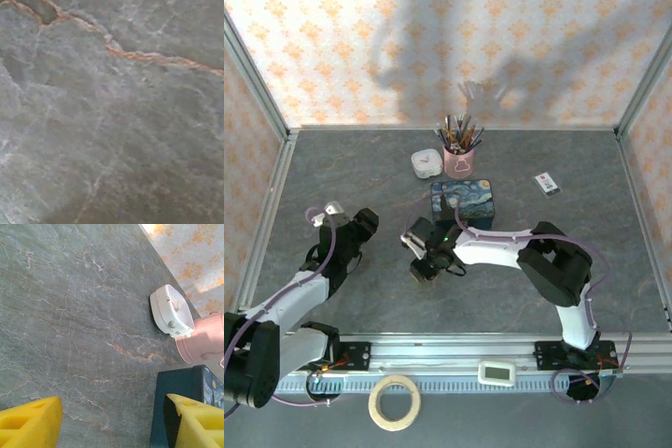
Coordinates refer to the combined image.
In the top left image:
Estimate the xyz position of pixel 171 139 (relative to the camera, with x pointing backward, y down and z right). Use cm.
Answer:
(-9.0, 0.6, 1.3)

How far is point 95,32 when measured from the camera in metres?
0.094

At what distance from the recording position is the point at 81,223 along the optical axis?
3.60 inches

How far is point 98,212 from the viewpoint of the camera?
91 mm

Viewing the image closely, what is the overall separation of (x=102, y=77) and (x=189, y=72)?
0.019m

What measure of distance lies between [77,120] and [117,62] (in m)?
0.015

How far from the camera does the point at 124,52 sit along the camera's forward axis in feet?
0.304

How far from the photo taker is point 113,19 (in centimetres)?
9.3

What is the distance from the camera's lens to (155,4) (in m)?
0.092

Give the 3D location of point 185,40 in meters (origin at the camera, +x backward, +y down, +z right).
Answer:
(-0.091, -0.015, 0.015)

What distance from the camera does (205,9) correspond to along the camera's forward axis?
0.091 meters

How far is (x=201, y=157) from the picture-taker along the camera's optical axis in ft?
0.293

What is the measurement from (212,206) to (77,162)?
1.22 inches

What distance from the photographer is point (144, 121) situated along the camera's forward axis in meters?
0.091

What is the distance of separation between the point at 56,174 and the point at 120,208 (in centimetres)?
1.6

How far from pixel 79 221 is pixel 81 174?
0.42 inches

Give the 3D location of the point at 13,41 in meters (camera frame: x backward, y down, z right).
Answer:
(-0.096, -0.016, -0.023)
